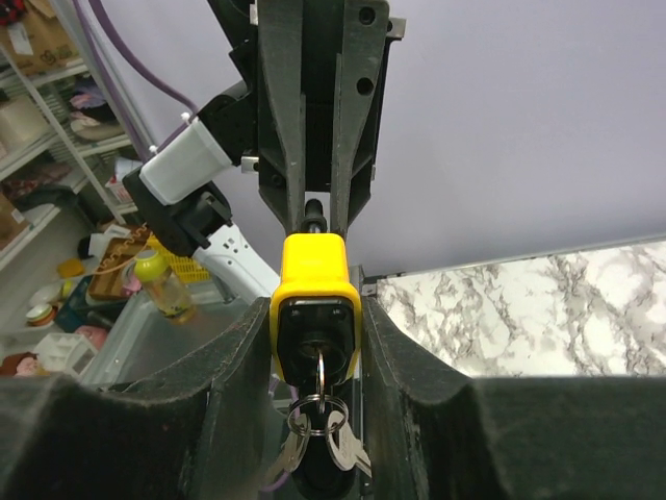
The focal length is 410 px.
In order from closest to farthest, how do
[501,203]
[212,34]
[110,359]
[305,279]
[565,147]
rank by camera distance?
[305,279] → [212,34] → [565,147] → [501,203] → [110,359]

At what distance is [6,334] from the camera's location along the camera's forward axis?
2.107 meters

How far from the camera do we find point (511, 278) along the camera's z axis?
760 millimetres

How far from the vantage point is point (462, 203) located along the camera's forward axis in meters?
0.777

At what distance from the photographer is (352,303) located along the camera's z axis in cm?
12.6

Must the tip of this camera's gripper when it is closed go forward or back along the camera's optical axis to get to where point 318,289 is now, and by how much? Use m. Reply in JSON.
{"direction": "back", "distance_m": 0.025}

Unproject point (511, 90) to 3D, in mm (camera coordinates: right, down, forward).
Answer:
(279, -257, 643)

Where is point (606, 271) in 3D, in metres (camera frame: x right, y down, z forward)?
(0.479, 0.034, 0.716)

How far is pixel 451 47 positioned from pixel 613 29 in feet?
0.756

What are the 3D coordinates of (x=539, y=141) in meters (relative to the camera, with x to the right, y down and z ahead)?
(0.348, -0.190, 0.693)

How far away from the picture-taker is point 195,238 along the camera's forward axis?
0.526 metres

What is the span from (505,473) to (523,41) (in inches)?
27.89

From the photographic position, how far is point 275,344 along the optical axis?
0.098 meters

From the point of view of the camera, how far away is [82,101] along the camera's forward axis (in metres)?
2.074

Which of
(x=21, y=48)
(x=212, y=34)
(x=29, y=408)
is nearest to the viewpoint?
(x=29, y=408)

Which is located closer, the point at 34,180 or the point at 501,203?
the point at 501,203

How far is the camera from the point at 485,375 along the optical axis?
0.625 m

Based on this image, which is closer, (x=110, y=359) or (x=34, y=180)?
(x=110, y=359)

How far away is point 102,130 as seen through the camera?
214.6 centimetres

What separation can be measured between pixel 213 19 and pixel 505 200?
58.2cm

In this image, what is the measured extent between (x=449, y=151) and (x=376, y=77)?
21.94 inches

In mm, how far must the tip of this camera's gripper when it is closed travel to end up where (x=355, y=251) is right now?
724

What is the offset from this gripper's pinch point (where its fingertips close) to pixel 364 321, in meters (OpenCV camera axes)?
(0.015, 0.001, -0.026)

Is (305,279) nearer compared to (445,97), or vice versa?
(305,279)

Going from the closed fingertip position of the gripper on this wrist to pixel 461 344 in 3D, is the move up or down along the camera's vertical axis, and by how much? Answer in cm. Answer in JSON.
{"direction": "down", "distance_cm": 13.3}

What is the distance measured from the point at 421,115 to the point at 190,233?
41.5 centimetres

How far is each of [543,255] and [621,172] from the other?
0.642ft
